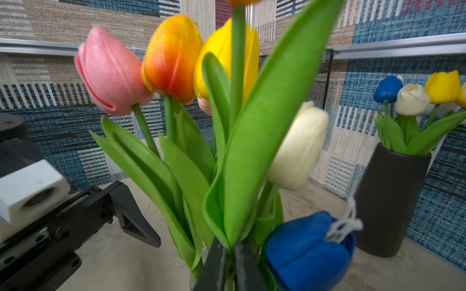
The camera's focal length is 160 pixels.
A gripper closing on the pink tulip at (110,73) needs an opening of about 1.4 inches.
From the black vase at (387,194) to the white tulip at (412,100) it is 6.5 inches.
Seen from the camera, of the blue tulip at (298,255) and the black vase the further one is the black vase.
